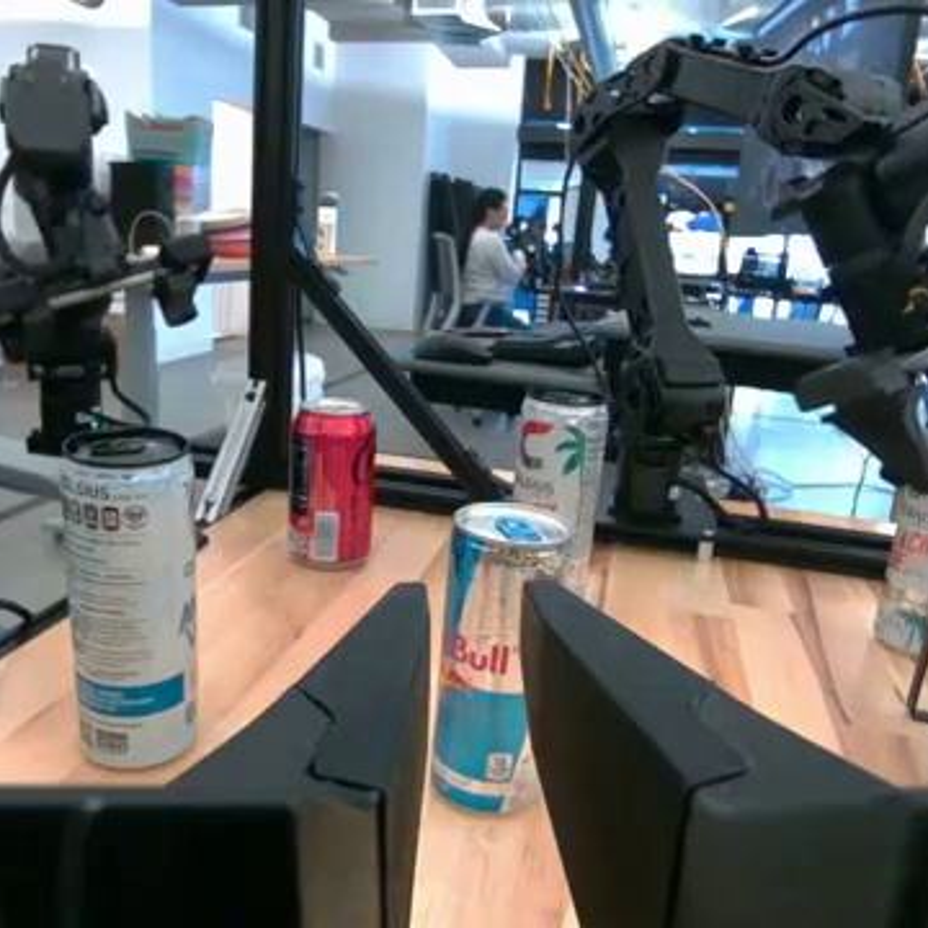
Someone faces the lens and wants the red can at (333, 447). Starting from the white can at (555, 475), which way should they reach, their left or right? Right
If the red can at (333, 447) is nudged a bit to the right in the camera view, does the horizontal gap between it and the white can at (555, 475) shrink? Yes
